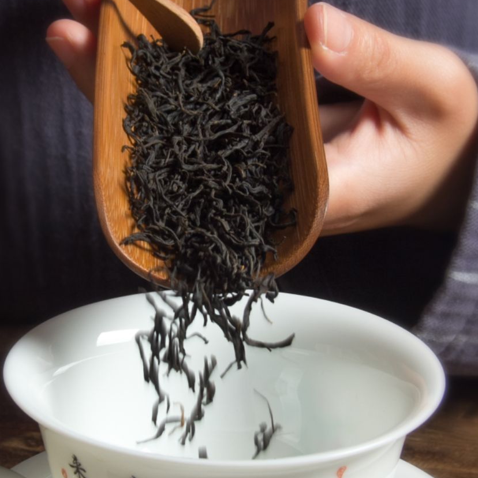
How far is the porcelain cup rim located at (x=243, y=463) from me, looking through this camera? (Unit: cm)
The porcelain cup rim located at (x=243, y=463) is at a depth of 26.8 centimetres.
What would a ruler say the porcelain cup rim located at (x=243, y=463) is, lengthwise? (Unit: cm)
The true length of the porcelain cup rim located at (x=243, y=463), not its pixel size, is 9.1 centimetres.
